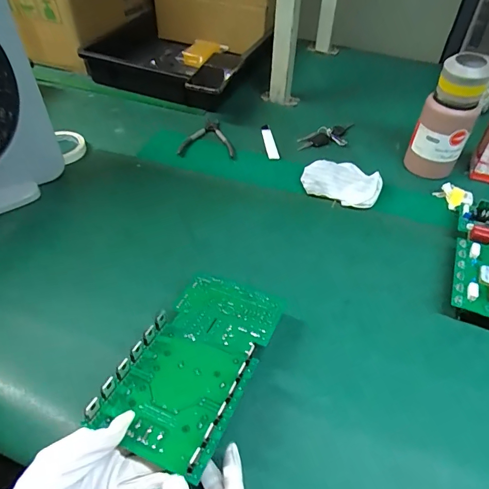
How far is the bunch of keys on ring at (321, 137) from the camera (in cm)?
82.1
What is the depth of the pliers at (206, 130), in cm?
79.4
